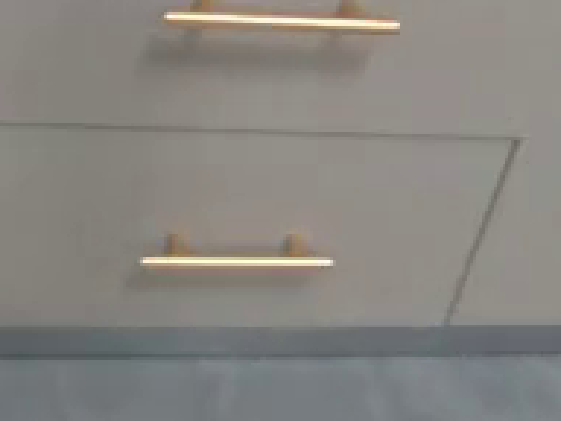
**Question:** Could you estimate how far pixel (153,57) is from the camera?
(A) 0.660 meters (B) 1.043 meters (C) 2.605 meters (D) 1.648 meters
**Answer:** A

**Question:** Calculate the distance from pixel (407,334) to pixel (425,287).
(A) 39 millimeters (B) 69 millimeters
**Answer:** B

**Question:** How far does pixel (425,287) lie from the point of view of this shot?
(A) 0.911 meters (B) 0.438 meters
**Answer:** A

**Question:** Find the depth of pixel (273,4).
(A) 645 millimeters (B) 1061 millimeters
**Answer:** A

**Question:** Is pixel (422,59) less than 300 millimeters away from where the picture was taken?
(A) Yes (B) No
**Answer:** B

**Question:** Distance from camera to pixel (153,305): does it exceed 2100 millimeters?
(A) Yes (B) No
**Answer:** B

